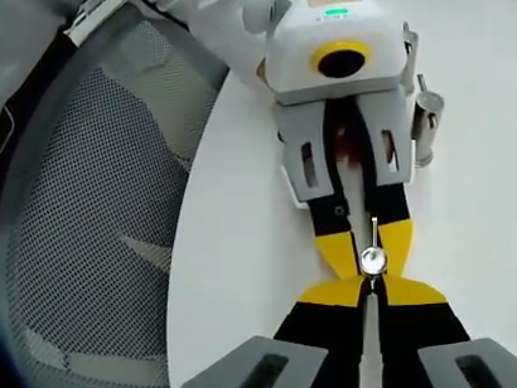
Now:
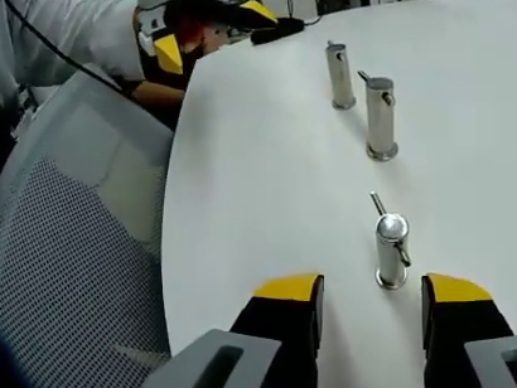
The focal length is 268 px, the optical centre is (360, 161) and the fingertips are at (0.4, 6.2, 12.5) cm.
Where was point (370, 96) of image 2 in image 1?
[418, 110]
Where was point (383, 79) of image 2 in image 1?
[436, 96]
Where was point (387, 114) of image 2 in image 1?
[429, 133]
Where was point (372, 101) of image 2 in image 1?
[420, 113]
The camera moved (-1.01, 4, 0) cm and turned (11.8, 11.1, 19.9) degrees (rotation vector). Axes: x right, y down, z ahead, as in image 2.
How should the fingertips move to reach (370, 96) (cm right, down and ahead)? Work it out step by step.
Same point in image 1: (418, 110)
Lens distortion: small
Corrected for the turn = (418, 110) rotated by (-11.8, -11.1, -19.9) degrees = (355, 158)
Parallax in y = 158 - 96 = 62 px
Pixels from centre = 158 - 161 = -3 px
Depth = (focal length · move down - pixels from centre · move ahead) / parallax = (268 · 4 - (-3) · 0) / 62 = (1072 - 0) / 62 = 1072 / 62 = 17.3 cm
Right of the camera = (x - centre x) · depth / focal length = (370 - 360) · 17.3 / 268 = 0.6 cm
Down from the camera = (y - centre y) · depth / focal length = (96 - 161) · 17.3 / 268 = -4.2 cm
Offset = (right, down, depth) - fingertips = (0.6, -4.2, 17.3) - (0.4, 6.2, 12.5) = (0.2, -10.4, 4.8) cm
Would the fingertips close on that exact spot? no
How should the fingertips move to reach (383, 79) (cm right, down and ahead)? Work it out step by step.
Same point in image 1: (436, 96)
Lens distortion: small
Corrected for the turn = (436, 96) rotated by (-11.8, -11.1, -19.9) degrees = (366, 141)
Parallax in y = 141 - 79 = 62 px
Pixels from centre = 141 - 161 = -20 px
Depth = (focal length · move down - pixels from centre · move ahead) / parallax = (268 · 4 - (-20) · 0) / 62 = (1072 - 0) / 62 = 1072 / 62 = 17.3 cm
Right of the camera ≈ 1.6 cm
Down from the camera ≈ -5.5 cm
Offset = (right, down, depth) - fingertips = (1.6, -5.5, 17.3) - (0.4, 6.2, 12.5) = (1.2, -11.7, 4.8) cm
Would the fingertips close on that exact spot? no
